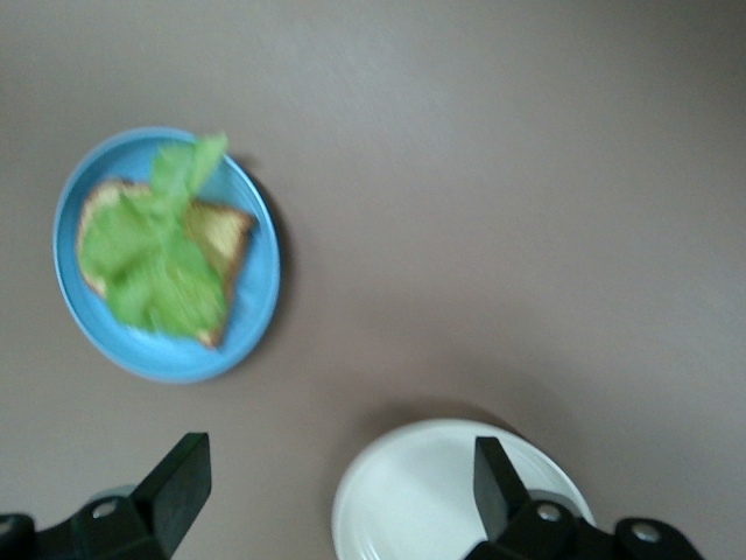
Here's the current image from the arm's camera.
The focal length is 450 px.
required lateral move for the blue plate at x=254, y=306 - Left
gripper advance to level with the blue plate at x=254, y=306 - 20.0cm
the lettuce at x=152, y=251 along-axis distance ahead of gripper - 18.4cm
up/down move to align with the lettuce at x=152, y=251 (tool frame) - Up by 6.2cm
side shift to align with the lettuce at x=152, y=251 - Left by 15.6cm
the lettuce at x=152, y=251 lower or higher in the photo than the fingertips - Higher
